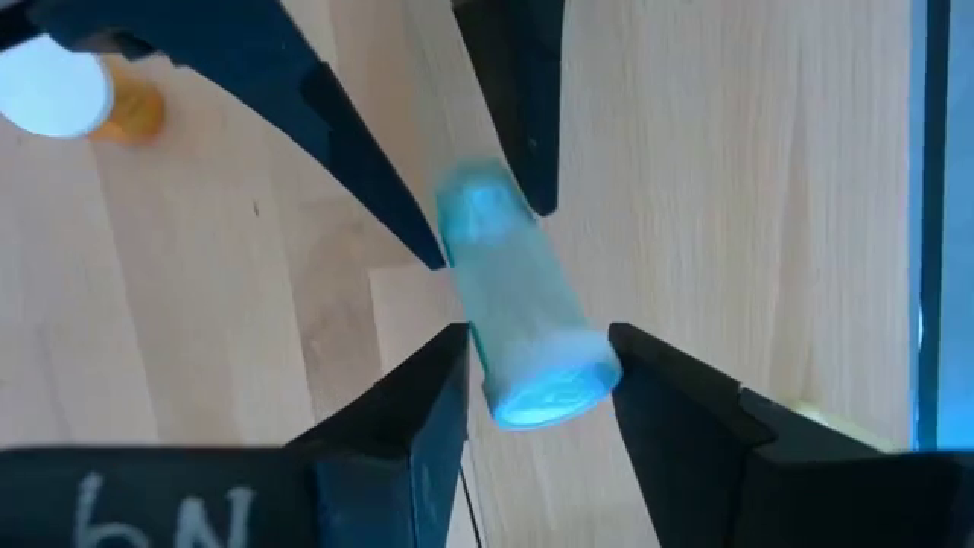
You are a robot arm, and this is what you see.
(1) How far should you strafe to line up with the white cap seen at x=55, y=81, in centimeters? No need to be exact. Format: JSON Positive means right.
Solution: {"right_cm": -20}
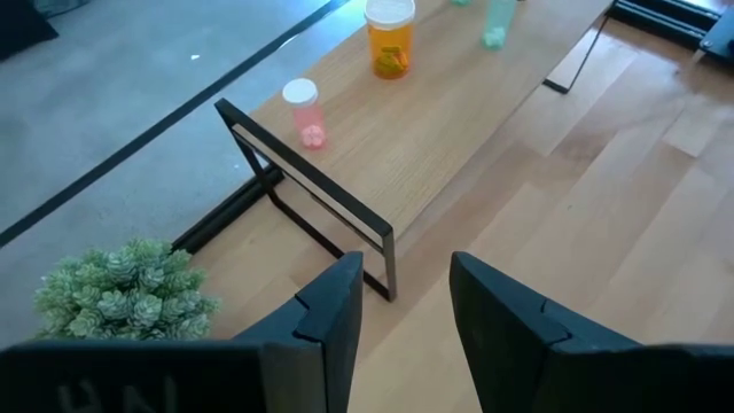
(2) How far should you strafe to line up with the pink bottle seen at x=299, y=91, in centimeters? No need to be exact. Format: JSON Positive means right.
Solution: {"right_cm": -7}
